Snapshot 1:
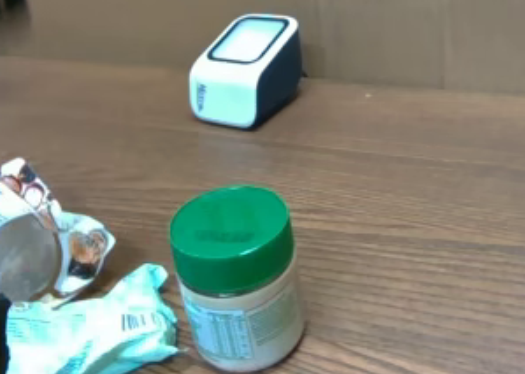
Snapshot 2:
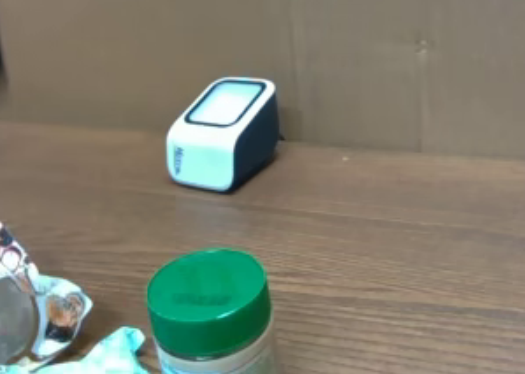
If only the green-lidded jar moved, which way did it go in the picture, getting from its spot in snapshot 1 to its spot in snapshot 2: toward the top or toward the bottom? toward the bottom
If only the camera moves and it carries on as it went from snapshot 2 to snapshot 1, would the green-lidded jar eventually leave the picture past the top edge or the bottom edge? the top edge
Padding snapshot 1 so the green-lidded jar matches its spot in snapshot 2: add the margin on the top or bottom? top
